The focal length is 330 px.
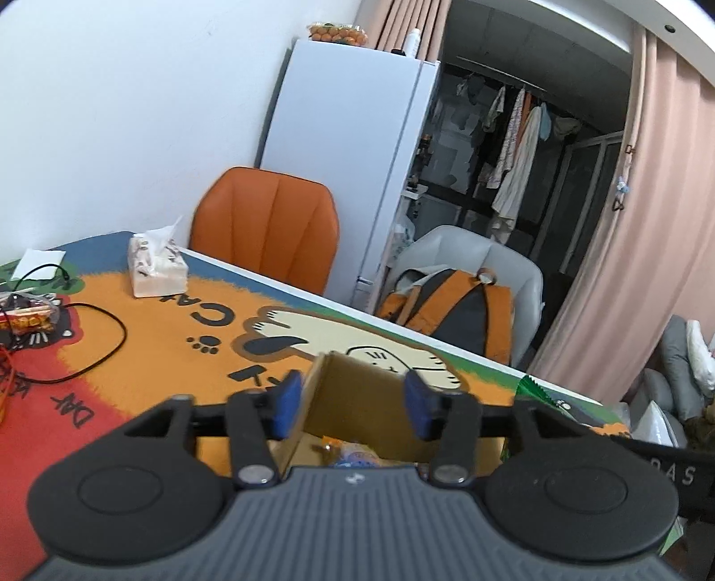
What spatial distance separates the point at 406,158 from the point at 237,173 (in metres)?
0.570

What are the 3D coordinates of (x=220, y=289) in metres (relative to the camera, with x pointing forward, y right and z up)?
(0.532, -0.226, 0.014)

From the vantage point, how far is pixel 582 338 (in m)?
1.479

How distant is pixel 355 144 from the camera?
3.459 ft

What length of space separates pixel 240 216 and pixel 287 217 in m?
0.158

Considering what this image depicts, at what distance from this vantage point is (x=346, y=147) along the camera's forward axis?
1.063 metres

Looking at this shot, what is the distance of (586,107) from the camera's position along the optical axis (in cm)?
205.1

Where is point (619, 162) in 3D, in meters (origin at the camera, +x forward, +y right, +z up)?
(1.182, 1.346, 0.686)

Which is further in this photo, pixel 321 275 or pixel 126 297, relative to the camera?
pixel 321 275

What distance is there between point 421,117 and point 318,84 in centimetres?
37.9

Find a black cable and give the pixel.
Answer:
(125, 330)

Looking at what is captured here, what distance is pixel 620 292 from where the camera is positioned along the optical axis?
4.440ft

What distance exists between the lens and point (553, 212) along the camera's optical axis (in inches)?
108.63

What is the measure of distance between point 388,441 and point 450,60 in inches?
126.32

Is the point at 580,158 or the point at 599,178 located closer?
the point at 599,178

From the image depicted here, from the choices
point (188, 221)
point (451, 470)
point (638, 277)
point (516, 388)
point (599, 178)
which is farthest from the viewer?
point (599, 178)

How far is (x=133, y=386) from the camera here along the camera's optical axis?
282 millimetres

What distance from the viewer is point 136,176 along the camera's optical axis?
0.652 m

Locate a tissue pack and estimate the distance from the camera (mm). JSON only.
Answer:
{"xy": [157, 268], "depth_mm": 427}
